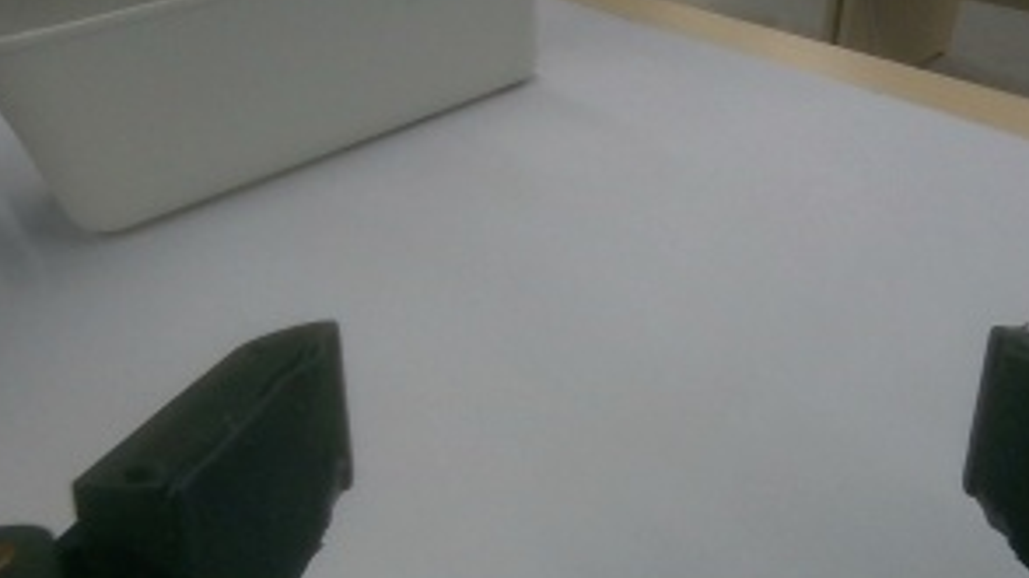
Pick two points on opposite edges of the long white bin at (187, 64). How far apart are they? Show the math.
Physical size ≈ 25.8 cm
Opposite edges: (6, 116), (533, 6)
Size in pixels = √((533 - 6)² + (116 - 6)²) = 538 px
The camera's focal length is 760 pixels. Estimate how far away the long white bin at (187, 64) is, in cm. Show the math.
Depth = focal length × physical size / size in pixels = 760 × 25.8 / 538 = 36.4 cm
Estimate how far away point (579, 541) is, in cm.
21.6
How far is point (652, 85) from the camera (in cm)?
45.6
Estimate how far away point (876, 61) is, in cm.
52.1
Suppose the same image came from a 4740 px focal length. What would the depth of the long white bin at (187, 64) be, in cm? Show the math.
Depth = focal length × physical size / size in pixels = 4740 × 25.8 / 538 = 227.3 cm
